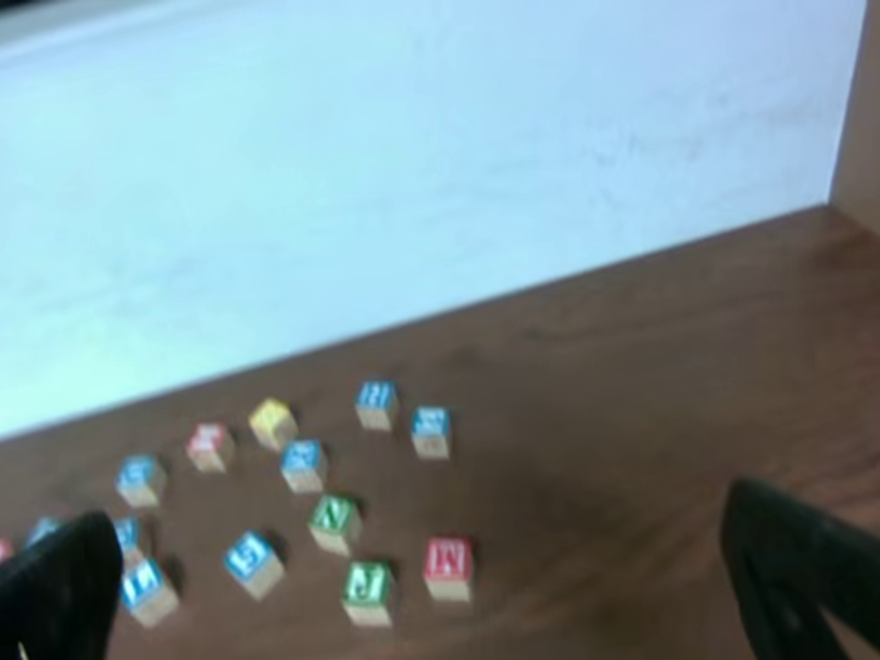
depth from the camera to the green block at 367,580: 420 mm.
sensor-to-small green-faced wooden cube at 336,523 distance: 462 mm.
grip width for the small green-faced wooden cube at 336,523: 39 mm.
